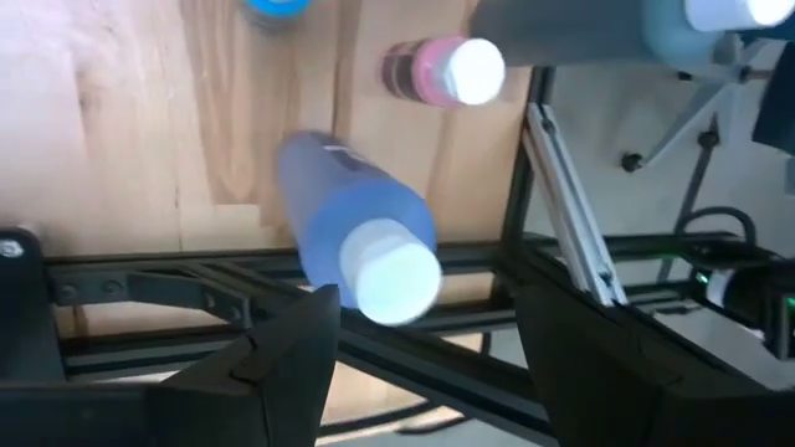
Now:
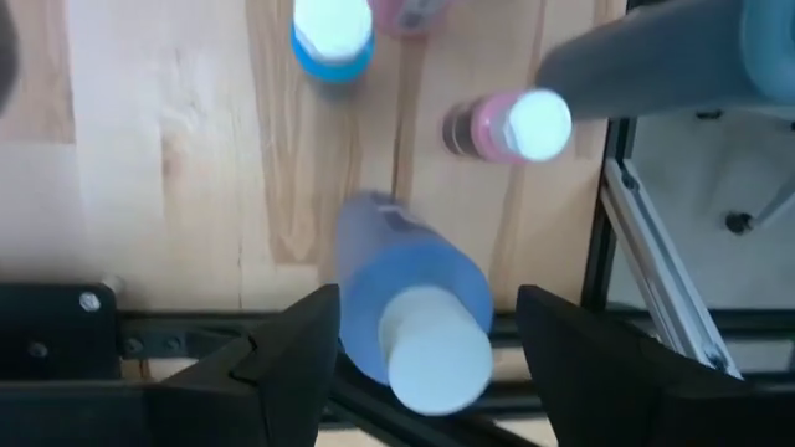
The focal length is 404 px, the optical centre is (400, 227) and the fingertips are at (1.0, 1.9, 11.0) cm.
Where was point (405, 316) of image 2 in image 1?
[363, 248]
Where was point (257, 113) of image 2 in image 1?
[187, 43]
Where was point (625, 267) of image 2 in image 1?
[540, 202]
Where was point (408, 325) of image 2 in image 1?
[367, 256]
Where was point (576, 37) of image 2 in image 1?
out of view
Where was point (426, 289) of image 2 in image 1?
[380, 222]
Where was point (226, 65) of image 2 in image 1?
out of view
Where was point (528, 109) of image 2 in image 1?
[467, 56]
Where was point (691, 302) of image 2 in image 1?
[590, 231]
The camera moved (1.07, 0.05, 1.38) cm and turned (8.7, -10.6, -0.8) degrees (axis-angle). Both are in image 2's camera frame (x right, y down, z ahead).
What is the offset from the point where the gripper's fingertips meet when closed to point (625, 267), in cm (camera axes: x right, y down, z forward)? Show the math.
Match in image 1: (540, 202)
Lens distortion: small
With the camera's turn undone = (540, 202) rotated by (-8.7, 10.6, 0.8) degrees = (631, 267)
Parallax in x = 631 − 625 = 6 px, too small to triangulate
Estimated depth ≈ 27.3 cm
Right of the camera ≈ 15.4 cm
Down from the camera ≈ 2.7 cm
From the fingertips = (right, down, depth) − fingertips = (15.4, 2.7, 27.3) − (1.0, 1.9, 11.0) = (14.4, 0.8, 16.3) cm
Would the fingertips close on that exact spot? no
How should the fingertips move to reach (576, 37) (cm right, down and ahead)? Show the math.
Match in image 1: out of view, so can't triangulate
Estimated depth ≈ 22.9 cm
Right of the camera ≈ 10.2 cm
Down from the camera ≈ -10.9 cm
From the fingertips = (right, down, depth) − fingertips = (10.2, -10.9, 22.9) − (1.0, 1.9, 11.0) = (9.2, -12.8, 11.9) cm
Would the fingertips close on that exact spot? no
